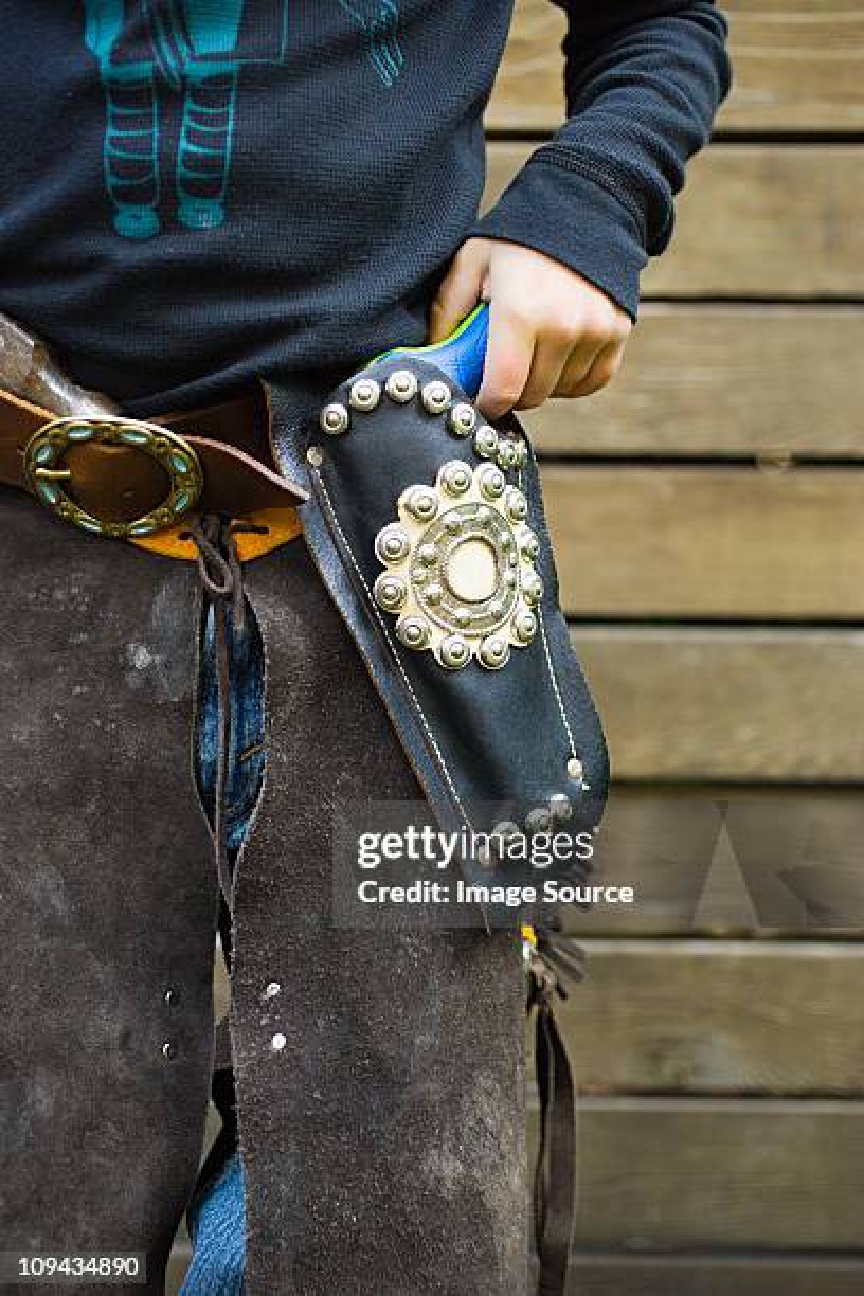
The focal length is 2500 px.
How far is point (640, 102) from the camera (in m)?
1.193
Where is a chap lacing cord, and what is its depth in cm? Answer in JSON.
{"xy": [223, 602], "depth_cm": 112.2}
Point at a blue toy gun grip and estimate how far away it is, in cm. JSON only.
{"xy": [458, 350], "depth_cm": 114.0}
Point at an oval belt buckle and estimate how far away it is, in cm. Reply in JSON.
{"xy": [123, 437], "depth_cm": 108.1}
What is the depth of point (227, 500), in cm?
110.8
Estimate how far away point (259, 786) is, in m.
1.131
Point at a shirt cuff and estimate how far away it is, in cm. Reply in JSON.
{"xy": [572, 227], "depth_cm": 114.1}
